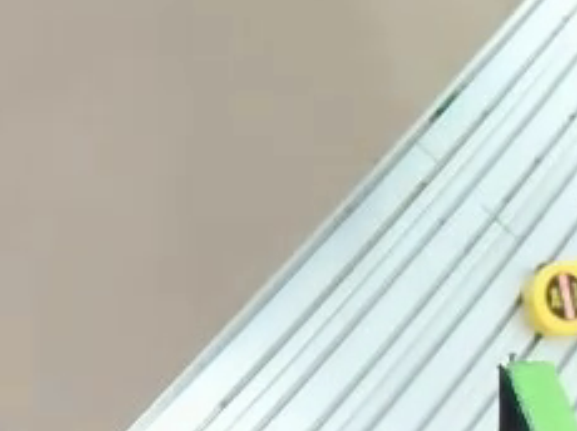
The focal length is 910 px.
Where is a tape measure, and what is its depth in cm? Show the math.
Pixel: (560, 296)
Edge pixels: (560, 261), (560, 337)
Size in pixels = 337 − 261 = 76 px
Actual size ≈ 6.0 cm
Depth = focal length × actual size / size in pixels = 910 × 6.0 / 76 = 71.8 cm
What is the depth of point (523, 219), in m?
0.724
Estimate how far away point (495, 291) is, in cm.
69.9
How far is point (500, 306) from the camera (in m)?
0.696
